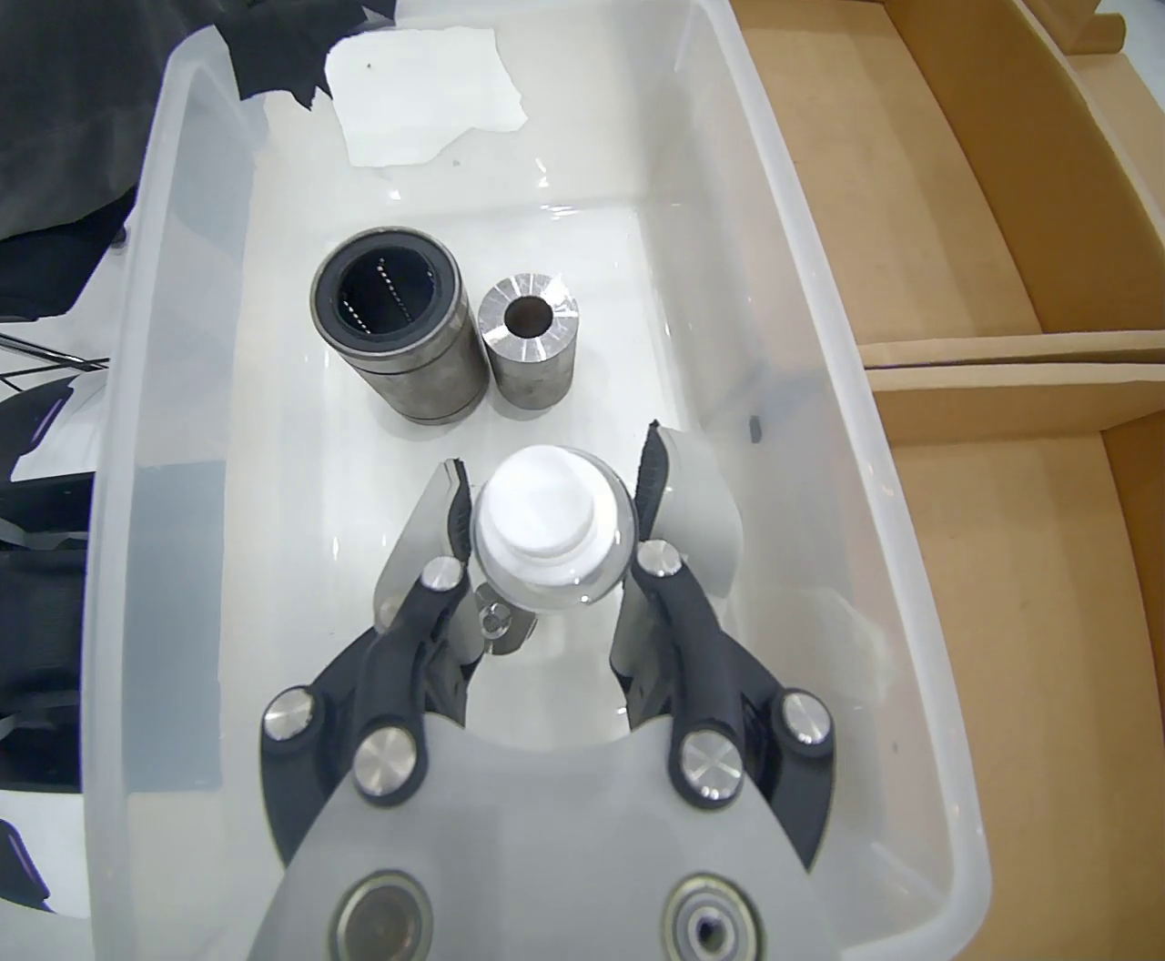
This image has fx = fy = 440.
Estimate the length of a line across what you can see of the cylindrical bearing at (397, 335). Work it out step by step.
Physical size ≈ 4.9 cm
Edge pixels: (360, 373), (460, 274)
Apparent size = √((460 - 360)² + (373 - 274)²) = 141 px
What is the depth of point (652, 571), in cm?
8.7
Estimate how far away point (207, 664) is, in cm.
17.7
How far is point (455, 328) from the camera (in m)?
0.151
